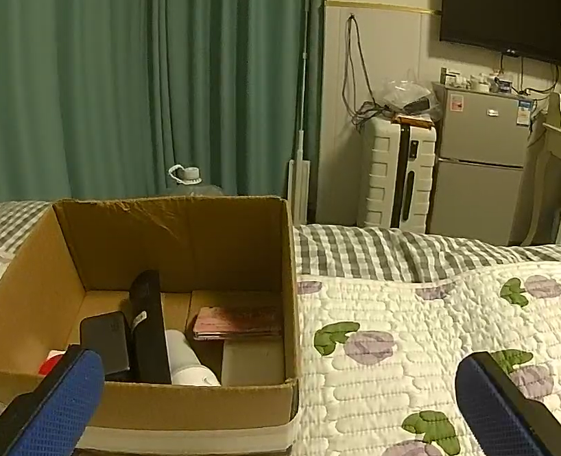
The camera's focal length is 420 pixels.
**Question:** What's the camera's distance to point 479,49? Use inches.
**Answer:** 70.3

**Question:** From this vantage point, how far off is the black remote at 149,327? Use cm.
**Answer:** 32.2

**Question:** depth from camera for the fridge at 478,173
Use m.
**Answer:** 1.661

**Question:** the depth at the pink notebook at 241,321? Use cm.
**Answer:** 35.1

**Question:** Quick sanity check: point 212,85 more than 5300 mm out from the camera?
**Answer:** No.

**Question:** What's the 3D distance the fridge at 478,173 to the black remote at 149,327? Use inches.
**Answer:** 65.8

